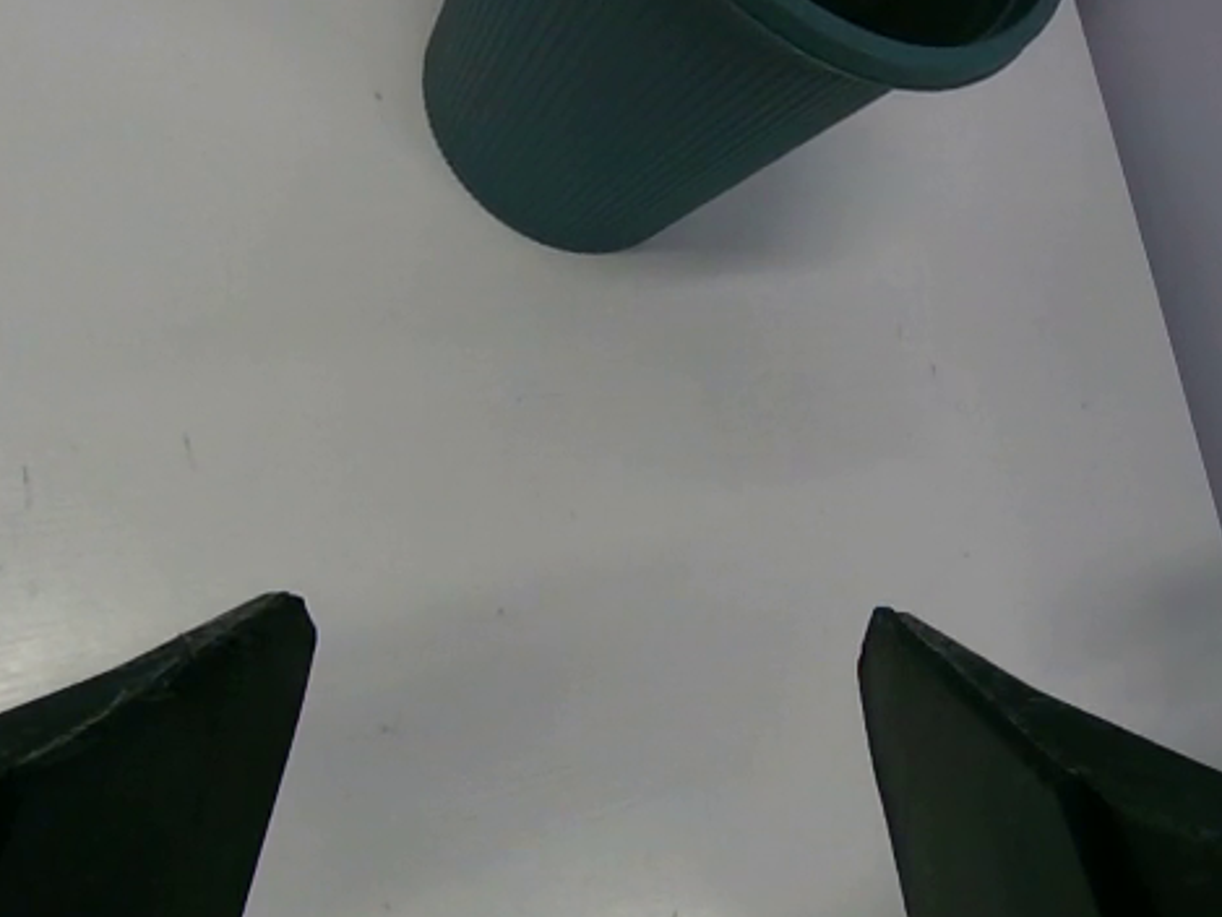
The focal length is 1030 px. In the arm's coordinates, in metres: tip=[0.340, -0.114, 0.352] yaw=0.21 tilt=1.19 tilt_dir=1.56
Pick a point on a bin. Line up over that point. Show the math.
Bin: pixel (650, 82)
Going straight down, the gripper lands at: (241, 715)
Error right in the picture ≈ 0.100 m
Error up in the picture ≈ 0.231 m
Picture right, in the arm's axes = (cos(yaw), sin(yaw)) = (cos(0.21), sin(0.21)) = (0.978, 0.208)
Picture up, in the arm's axes = (-sin(yaw), cos(yaw)) = (-0.208, 0.978)
Move = error right × picture right + error up × picture up = 0.100 × (0.978, 0.208) + 0.231 × (-0.208, 0.978) = (0.050, 0.247) m
Target = tip + move = (0.340, -0.114) + (0.050, 0.247) = (0.390, 0.133) m
Distance to move = √(0.050² + 0.247²) = 0.252 m
Lined up to begin with (within 0.02 m)? 0.252 ≥ 0.02, so no
